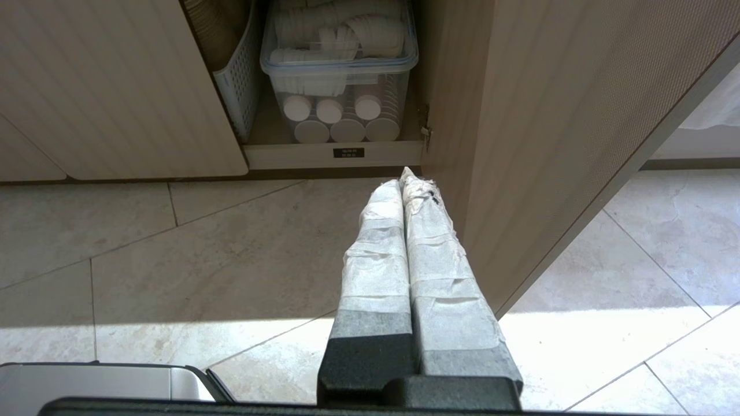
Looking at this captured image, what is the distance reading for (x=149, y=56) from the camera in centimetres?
61.1

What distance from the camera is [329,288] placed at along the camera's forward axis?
2.533 ft

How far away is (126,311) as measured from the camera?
74.3 cm

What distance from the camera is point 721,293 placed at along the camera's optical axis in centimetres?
76.7

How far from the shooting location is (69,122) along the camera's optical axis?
72.3cm

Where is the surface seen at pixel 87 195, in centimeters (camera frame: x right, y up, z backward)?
(-70.5, 3.4, -90.6)

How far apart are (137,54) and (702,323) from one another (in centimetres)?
115.6

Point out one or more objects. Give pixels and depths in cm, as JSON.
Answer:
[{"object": "white basket", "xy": [239, 87], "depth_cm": 80.1}, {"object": "open cabinet door", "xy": [520, 145], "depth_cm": 38.9}]

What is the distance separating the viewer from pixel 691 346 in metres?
0.706

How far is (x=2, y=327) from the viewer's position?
28.46 inches

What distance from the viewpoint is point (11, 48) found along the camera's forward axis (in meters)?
0.589

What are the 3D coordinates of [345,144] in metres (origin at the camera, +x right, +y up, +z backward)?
(-0.062, 0.146, -0.840)

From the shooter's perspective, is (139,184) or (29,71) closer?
(29,71)

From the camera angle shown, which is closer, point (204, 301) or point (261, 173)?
point (204, 301)

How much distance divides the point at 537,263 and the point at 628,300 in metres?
0.523

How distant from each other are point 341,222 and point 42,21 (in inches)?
24.19

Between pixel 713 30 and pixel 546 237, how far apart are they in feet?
0.717

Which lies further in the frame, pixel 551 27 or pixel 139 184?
pixel 139 184
